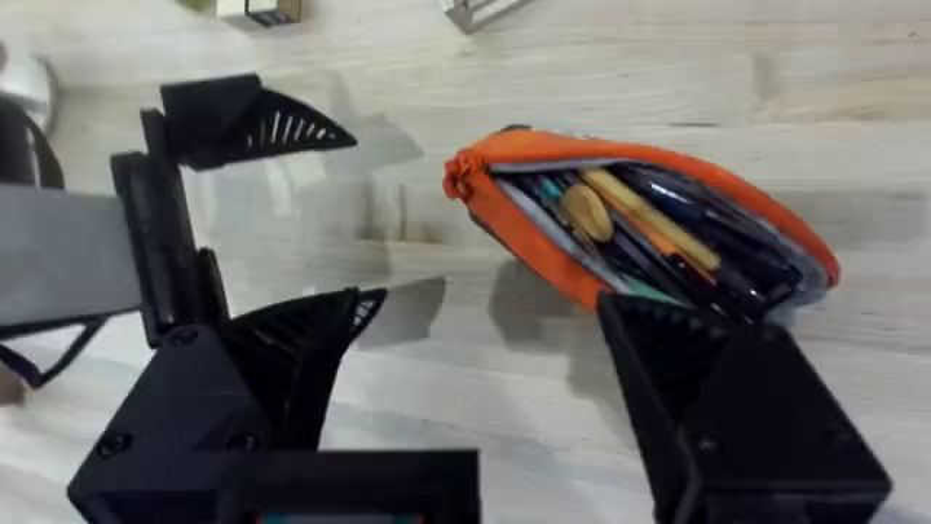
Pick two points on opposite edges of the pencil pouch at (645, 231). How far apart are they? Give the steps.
Real size ≈ 21.1 cm
Endpoints: (466, 204), (836, 260)
Size in pixels = √((836 − 466)² + (260 − 204)²) = 374 px
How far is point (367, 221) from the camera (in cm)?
43.8
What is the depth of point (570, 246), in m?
0.327
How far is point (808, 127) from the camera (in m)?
0.331
